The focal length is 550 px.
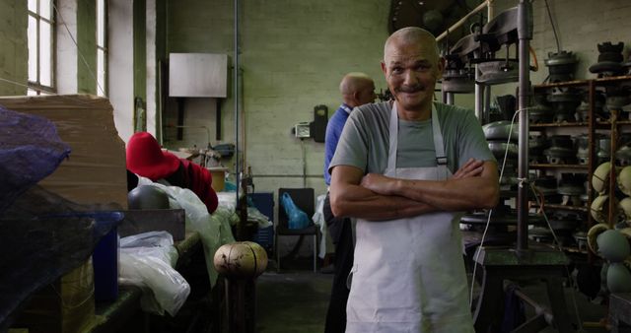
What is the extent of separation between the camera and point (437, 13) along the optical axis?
289 inches

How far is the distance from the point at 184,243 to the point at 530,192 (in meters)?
3.25

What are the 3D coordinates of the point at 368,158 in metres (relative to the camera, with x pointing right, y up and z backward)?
(0.16, 0.02, -1.64)

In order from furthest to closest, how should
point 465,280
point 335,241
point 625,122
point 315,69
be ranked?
1. point 315,69
2. point 625,122
3. point 335,241
4. point 465,280

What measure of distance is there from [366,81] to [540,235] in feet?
10.1

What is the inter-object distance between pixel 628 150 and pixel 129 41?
553cm

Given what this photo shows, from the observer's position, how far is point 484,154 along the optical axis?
5.26 feet

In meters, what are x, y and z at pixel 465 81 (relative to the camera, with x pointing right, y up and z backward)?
(1.05, 0.59, -3.84)

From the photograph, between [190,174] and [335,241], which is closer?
[335,241]

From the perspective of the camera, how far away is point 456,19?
7566mm

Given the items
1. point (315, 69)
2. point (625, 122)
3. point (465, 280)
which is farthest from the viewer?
point (315, 69)

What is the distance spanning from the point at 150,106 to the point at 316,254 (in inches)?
113

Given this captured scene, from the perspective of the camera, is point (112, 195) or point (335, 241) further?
point (335, 241)

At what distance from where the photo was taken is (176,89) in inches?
286

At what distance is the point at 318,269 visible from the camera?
22.4 feet

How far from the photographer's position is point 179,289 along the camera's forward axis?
203 cm

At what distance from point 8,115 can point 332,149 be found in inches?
72.1

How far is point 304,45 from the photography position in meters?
7.78

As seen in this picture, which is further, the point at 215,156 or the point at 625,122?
the point at 215,156

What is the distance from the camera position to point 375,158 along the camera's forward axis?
5.35 ft

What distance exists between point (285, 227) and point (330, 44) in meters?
2.69

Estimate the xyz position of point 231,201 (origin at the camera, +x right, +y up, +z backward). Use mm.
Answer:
(-717, -298, -4703)

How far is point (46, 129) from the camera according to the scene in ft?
4.32
